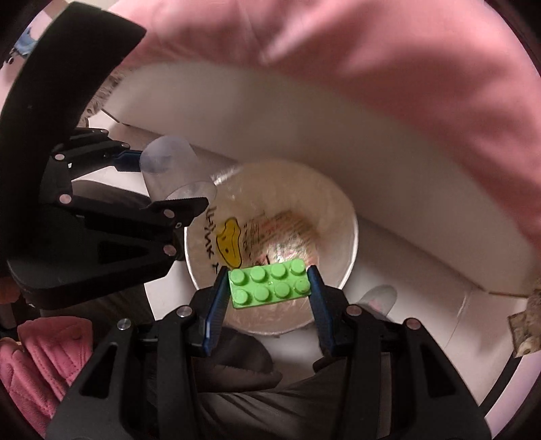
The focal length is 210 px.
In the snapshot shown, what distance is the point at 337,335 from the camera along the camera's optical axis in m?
0.065

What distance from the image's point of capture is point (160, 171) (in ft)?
0.422

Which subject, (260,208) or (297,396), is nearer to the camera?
(297,396)

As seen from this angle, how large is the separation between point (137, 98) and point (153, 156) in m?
0.438

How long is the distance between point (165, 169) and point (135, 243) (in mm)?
68

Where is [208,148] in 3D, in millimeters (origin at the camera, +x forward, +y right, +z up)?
(583, -180, 223)

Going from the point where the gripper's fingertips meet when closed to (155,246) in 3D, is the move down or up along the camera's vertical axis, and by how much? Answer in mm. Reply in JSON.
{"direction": "up", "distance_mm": 25}

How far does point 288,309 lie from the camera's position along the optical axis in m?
0.322

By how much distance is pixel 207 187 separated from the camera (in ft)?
0.456

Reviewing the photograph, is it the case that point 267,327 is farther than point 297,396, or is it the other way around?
point 267,327

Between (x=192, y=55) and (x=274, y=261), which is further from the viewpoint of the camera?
(x=274, y=261)

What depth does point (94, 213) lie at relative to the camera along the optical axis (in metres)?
0.071

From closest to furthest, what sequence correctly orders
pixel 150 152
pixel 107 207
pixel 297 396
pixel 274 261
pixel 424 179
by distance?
pixel 107 207, pixel 150 152, pixel 297 396, pixel 424 179, pixel 274 261

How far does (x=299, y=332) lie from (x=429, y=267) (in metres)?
0.423

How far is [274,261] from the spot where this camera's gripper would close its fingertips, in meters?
0.420

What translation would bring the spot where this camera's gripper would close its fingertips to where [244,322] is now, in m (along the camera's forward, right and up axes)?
(0.147, -0.036, -0.110)

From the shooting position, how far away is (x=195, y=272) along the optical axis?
0.292m

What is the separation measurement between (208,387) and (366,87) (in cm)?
38.5

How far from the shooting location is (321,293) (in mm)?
89

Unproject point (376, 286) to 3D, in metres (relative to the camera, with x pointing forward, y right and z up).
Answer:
(0.484, 0.292, -0.174)

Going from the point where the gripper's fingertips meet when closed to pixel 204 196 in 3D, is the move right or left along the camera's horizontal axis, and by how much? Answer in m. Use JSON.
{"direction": "left", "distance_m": 0.048}

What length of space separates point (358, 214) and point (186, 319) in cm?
51.6

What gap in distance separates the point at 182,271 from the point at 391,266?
2.015 feet

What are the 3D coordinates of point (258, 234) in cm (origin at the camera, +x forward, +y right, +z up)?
(55.1, -2.5, -3.4)

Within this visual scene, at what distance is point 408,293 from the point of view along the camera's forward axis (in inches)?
18.17

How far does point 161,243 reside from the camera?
0.092 metres

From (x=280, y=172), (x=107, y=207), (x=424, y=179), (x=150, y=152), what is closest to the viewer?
(x=107, y=207)
